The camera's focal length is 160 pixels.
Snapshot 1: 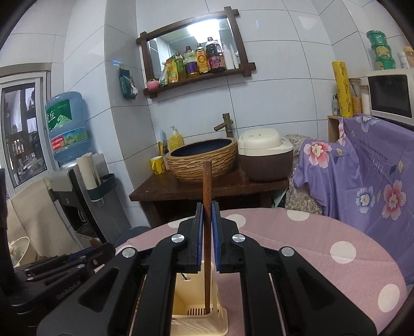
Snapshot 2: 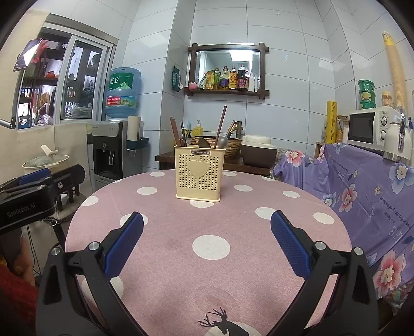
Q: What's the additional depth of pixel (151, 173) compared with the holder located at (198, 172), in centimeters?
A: Approximately 25 cm
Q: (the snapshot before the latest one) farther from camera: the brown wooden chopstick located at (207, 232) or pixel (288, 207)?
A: Pixel (288, 207)
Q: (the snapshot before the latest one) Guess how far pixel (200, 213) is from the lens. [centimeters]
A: Approximately 11 cm
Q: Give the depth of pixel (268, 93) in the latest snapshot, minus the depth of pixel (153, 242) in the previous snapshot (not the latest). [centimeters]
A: 78 cm
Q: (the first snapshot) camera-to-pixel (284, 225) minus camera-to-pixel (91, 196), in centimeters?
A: Approximately -27 cm
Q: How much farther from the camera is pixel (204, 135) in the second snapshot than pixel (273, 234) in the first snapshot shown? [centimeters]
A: 96 cm
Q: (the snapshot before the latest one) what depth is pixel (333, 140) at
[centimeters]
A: Approximately 85 cm
